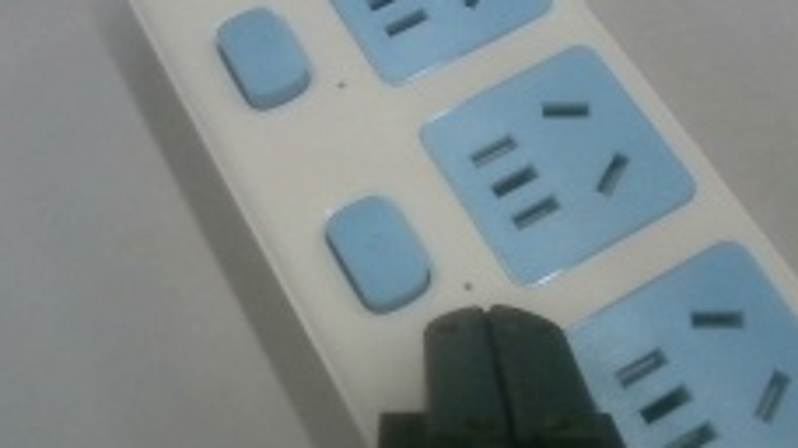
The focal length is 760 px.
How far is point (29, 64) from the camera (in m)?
0.162
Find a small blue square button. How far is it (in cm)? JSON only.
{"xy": [264, 54], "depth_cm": 12.7}
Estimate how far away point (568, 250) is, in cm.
11.7
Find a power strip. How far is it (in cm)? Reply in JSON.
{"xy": [460, 166], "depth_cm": 12.2}
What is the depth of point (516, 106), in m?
0.125
